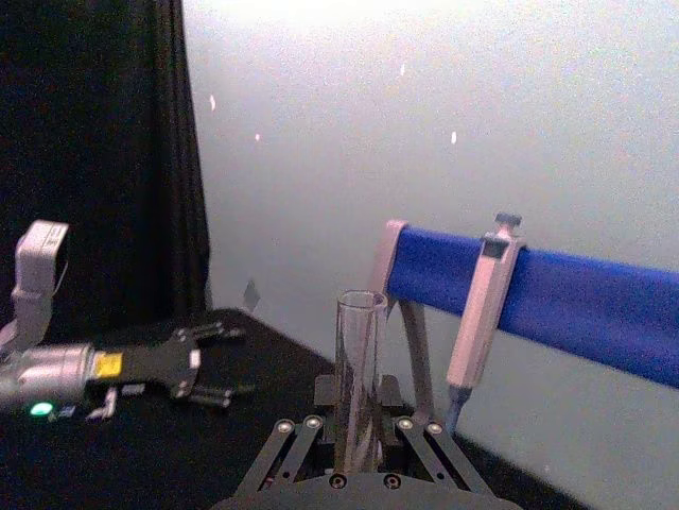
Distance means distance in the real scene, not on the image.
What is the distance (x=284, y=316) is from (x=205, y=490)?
1.360 ft

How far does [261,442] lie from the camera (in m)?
0.50

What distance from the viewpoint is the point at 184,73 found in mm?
963

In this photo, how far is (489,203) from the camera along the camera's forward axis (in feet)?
1.50

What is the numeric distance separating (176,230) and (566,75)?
84.8cm

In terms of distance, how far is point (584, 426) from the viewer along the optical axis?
414 mm

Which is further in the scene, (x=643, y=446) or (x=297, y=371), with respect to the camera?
(x=297, y=371)

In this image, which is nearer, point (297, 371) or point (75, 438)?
point (75, 438)

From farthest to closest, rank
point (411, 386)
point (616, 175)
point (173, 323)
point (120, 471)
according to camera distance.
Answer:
point (173, 323), point (411, 386), point (120, 471), point (616, 175)

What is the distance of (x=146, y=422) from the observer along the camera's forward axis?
535 millimetres

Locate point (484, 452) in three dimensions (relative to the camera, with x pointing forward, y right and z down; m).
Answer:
(0.490, 0.174, 0.232)

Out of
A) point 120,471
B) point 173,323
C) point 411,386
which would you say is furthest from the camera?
point 173,323

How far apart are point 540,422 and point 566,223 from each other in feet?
0.71

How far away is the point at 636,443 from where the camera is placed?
381 millimetres

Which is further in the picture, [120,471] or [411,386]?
[411,386]

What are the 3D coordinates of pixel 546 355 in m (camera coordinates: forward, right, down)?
(0.433, 0.219, 0.104)

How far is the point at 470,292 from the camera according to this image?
321mm

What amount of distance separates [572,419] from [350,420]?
0.38 m

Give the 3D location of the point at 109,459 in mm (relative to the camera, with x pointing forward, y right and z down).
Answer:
(466, -256, 230)

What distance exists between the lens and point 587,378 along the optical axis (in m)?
0.41

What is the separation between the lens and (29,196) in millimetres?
821

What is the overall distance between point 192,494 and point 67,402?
0.15m

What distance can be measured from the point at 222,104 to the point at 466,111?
59.4cm
